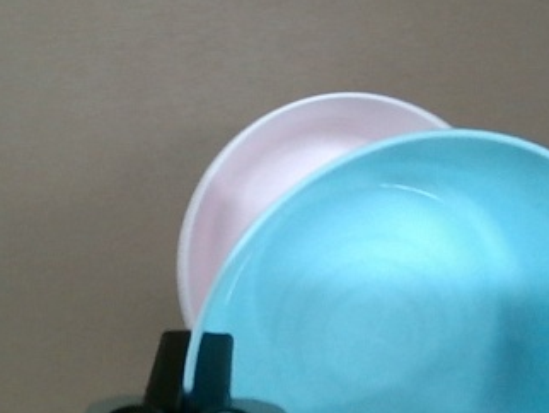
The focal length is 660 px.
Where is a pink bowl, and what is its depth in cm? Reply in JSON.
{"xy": [304, 133], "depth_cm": 27.6}
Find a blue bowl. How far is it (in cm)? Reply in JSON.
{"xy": [452, 296], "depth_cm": 17.7}
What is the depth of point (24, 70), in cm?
31.1
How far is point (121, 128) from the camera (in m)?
0.30
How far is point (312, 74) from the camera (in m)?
0.30
